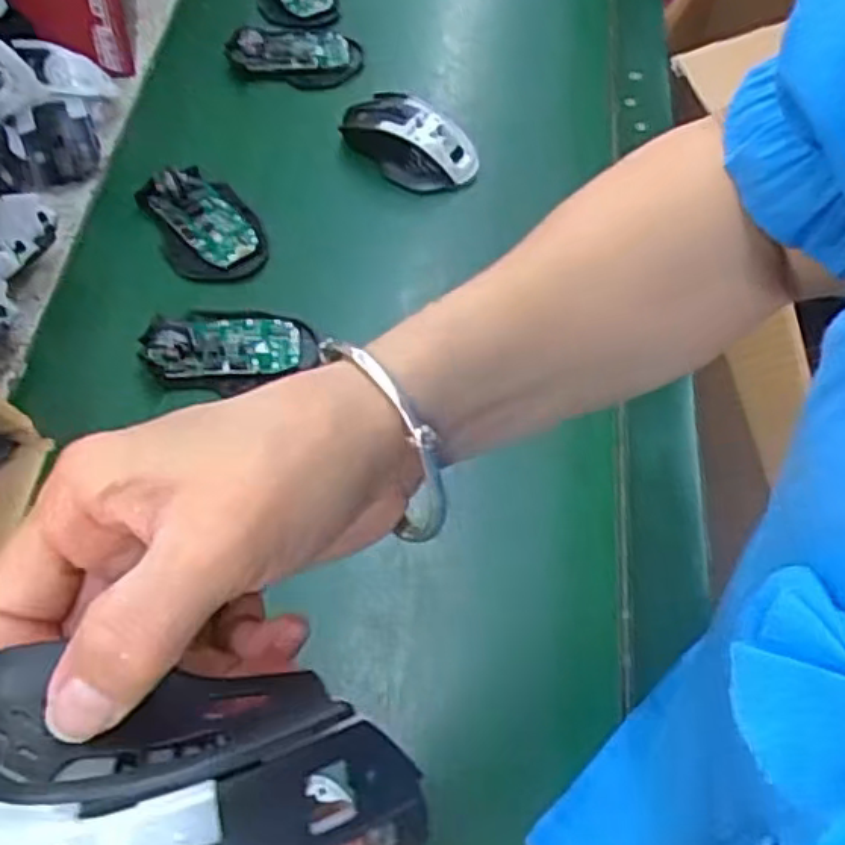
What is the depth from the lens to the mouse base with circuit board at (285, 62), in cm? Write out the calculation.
Edge pixels: (225, 56), (363, 62)
Physical span parallel to the image plane ≈ 12.2 cm
Apparent span = √((363 - 225)² + (62 - 56)²) = 138 px
Focal length ≈ 900 px
Depth = focal length × physical span / apparent span = 900 × 12.2 / 138 = 79.6 cm
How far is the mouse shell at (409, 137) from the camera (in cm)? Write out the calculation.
Edge pixels: (350, 106), (467, 186)
Physical span parallel to the image plane ≈ 11.5 cm
Apparent span = √((467 - 350)² + (186 - 106)²) = 142 px
Depth = focal length × physical span / apparent span = 900 × 11.5 / 142 = 72.9 cm
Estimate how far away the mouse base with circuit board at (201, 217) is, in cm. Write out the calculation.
Edge pixels: (173, 167), (235, 282)
Physical span parallel to the image plane ≈ 9.7 cm
Apparent span = √((235 - 173)² + (282 - 167)²) = 131 px
Depth = focal length × physical span / apparent span = 900 × 9.7 / 131 = 66.6 cm
